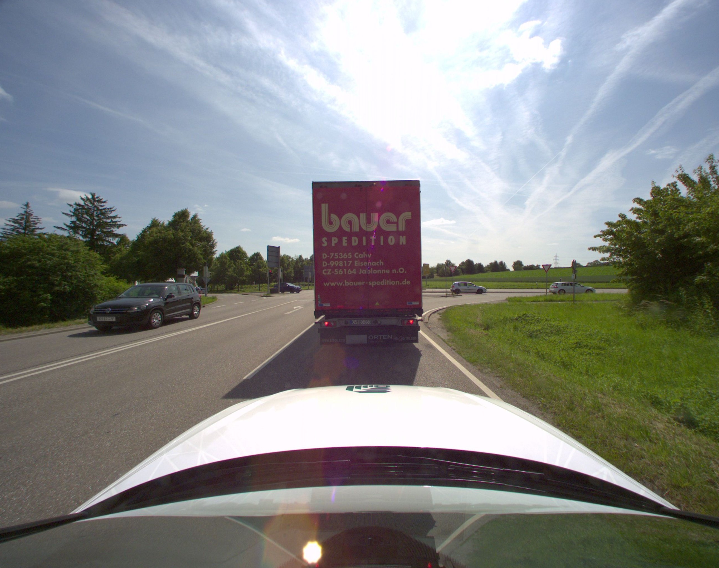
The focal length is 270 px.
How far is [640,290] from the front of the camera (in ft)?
35.1

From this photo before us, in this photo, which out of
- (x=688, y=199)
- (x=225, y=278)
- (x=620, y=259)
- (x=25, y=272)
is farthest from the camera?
(x=225, y=278)

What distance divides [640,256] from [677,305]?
284 cm

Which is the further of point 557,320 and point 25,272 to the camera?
point 25,272

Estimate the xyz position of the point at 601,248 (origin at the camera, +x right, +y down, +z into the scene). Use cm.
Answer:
(1087, -158, 1191)

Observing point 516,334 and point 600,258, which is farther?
point 600,258

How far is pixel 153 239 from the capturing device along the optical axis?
91.4ft

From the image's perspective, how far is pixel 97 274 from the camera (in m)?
15.3

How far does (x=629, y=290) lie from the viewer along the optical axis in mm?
10835

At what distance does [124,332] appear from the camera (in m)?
8.94

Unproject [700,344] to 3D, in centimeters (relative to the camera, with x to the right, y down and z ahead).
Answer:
(798, 139, 619)

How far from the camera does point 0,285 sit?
12.4 meters

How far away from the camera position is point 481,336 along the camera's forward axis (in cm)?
751

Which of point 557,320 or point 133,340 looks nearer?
point 133,340

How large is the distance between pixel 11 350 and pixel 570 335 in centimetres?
1469

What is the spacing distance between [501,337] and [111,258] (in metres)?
48.9

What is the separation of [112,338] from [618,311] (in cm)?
1787

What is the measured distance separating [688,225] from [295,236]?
9948 mm

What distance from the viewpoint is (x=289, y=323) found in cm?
1047

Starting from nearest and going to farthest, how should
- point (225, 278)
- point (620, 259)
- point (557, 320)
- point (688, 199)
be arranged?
point (688, 199)
point (557, 320)
point (620, 259)
point (225, 278)

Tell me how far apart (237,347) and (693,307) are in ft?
41.0

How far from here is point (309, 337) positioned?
7577 mm

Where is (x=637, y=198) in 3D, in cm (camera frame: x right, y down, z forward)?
(1013, -309, 964)
